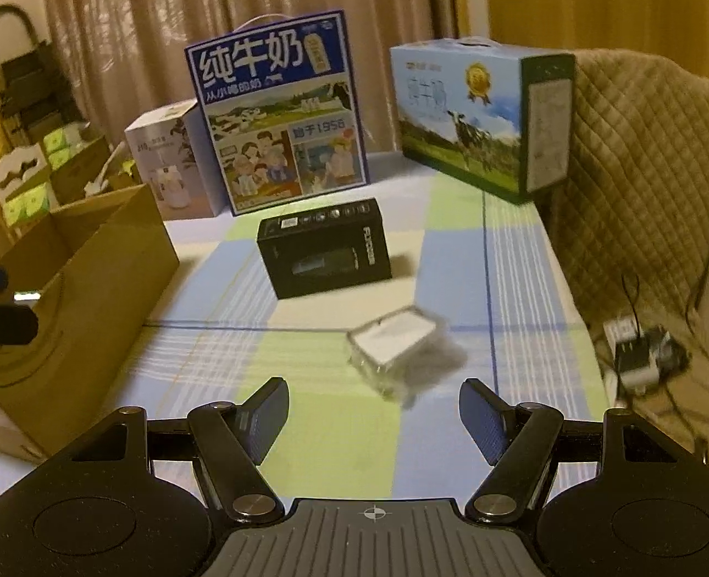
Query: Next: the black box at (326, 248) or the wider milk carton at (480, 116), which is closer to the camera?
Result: Going with the black box.
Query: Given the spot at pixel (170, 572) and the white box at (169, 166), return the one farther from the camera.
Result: The white box at (169, 166), by depth.
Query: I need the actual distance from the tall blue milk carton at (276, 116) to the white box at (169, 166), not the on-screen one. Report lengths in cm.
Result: About 20.0 centimeters, straight-line.
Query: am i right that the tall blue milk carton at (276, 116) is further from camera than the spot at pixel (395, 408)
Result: Yes
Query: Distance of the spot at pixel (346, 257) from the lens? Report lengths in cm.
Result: It's roughly 42.5 centimeters from the lens.
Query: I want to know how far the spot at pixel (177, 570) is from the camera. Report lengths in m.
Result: It's 0.041 meters away.
